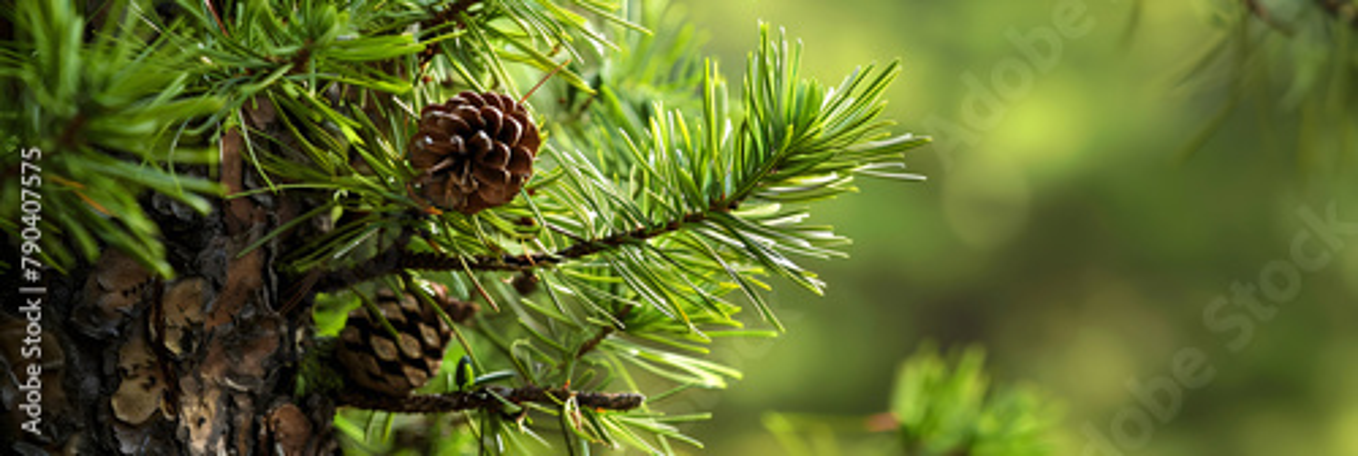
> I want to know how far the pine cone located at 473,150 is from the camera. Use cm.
roughly 55.8cm
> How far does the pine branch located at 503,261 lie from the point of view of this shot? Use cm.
roughly 60.7cm
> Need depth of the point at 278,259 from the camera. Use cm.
roughly 59.8cm
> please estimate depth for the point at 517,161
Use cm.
roughly 56.9cm
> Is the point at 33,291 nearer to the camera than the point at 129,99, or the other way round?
the point at 129,99
